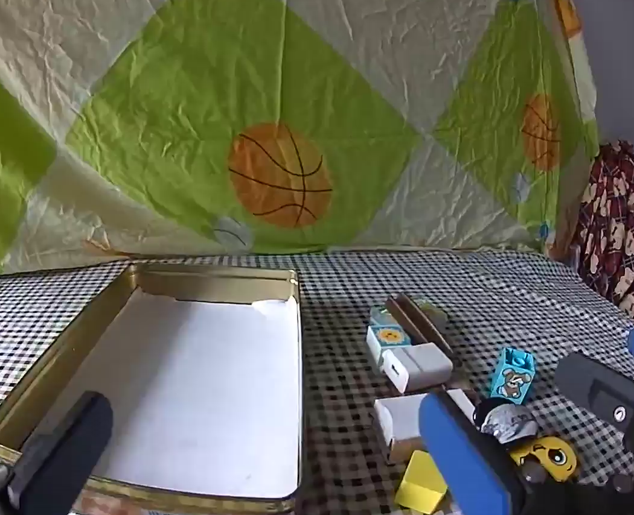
Input: The gold tin located at (46, 377) — depth? Reply in plain English.
Output: That's 0.212 m.
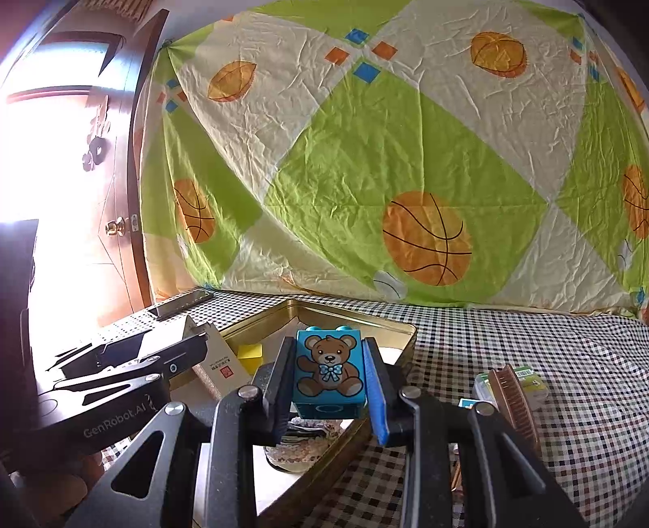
Input: Point (317, 446) — depth? Reply in plain English.
Output: That's 0.146 m.
